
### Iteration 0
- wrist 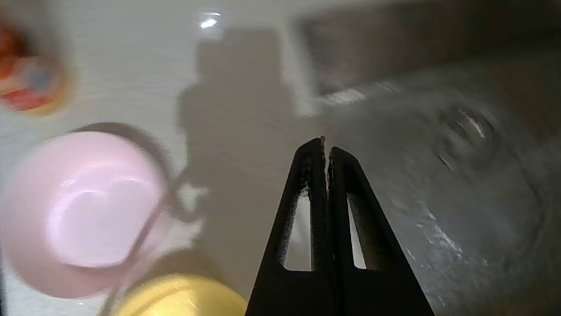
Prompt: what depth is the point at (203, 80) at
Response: Depth: 368 mm.

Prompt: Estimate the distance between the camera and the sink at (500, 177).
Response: 355 mm.


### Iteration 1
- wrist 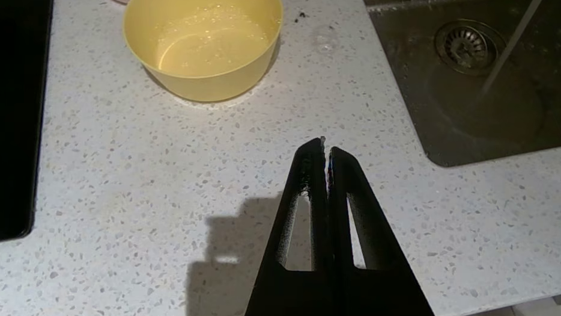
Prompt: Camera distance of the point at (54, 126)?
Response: Maybe 306 mm.

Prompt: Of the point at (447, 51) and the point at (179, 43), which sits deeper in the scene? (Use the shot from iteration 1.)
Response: The point at (447, 51), it's more distant.

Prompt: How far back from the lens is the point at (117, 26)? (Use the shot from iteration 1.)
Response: 350 mm, roughly.

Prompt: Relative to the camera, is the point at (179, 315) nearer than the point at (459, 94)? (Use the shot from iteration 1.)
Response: Yes

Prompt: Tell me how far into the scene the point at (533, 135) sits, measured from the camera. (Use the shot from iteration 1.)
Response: I'd estimate 555 mm.

